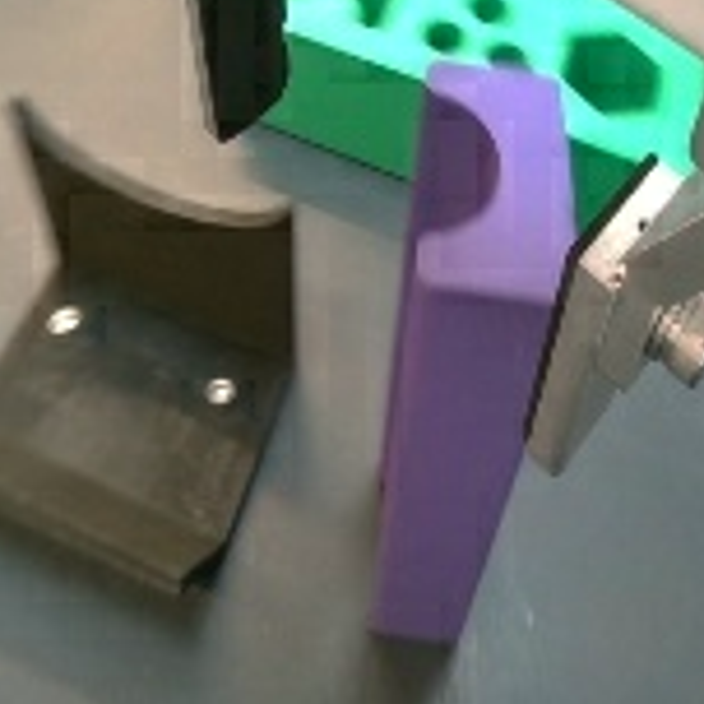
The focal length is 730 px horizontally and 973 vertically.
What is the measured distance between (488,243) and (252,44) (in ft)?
0.195

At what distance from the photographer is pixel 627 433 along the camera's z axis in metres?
0.318

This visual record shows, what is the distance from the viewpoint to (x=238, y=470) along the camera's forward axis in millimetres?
292

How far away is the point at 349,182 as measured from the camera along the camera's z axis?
1.247 feet

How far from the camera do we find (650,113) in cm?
36.4

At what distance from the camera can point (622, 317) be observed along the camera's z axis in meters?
0.113

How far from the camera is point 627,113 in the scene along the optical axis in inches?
15.02

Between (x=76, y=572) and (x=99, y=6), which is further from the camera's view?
(x=99, y=6)

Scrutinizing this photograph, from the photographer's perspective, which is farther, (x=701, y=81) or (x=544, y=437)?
(x=701, y=81)

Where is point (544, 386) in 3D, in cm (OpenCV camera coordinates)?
(3.5, 0.5, 13.0)

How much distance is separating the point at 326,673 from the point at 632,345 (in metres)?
0.182

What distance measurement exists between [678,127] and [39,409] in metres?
0.300

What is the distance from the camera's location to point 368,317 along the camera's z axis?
340mm

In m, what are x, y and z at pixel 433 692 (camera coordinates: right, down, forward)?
(0.030, 0.094, 0.262)

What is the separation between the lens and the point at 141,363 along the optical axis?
1.027 ft

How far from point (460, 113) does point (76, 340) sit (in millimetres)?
205

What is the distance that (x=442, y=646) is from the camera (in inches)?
10.65

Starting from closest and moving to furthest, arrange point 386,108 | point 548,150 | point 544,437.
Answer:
point 544,437, point 548,150, point 386,108

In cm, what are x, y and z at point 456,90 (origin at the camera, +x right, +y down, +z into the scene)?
(2.6, -4.9, 18.2)

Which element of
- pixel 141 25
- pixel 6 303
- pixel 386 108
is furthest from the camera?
pixel 141 25

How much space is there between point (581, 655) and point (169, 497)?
0.544 feet

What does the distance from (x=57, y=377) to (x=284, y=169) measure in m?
0.142

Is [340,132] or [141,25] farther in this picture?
[141,25]
